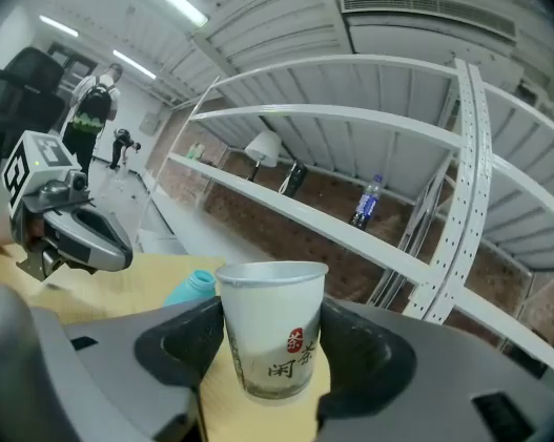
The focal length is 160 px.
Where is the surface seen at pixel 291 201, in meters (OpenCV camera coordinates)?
(0.049, -0.067, 0.527)

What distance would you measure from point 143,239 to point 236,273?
5.391 feet

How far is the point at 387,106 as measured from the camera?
72.7 cm

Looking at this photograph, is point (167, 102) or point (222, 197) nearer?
point (222, 197)

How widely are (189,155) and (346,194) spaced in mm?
1387

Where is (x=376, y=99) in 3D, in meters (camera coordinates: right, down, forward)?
(0.601, -0.727, 0.720)

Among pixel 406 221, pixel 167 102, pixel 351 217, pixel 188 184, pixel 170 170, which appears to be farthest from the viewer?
pixel 167 102

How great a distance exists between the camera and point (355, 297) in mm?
901

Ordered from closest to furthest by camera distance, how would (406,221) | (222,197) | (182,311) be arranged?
(182,311) → (406,221) → (222,197)

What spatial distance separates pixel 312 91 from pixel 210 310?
1310 millimetres

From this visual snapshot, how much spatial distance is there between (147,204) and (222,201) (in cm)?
79.1

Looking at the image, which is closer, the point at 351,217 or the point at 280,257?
the point at 351,217

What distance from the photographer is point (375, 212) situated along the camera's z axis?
3.145 feet

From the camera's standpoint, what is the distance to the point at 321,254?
1.073m

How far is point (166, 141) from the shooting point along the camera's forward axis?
3.532 meters

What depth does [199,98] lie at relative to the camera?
282.2 cm

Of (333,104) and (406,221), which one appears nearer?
(406,221)

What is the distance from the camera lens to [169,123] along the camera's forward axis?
395.1 centimetres

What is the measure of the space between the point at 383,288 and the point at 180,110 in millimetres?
5919

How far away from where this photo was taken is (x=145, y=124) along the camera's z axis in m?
3.674

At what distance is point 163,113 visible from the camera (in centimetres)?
391.7

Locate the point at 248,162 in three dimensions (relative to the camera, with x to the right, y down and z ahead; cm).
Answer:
(-30.5, -63.5, 163.4)

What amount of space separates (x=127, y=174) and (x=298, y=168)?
199.27 inches
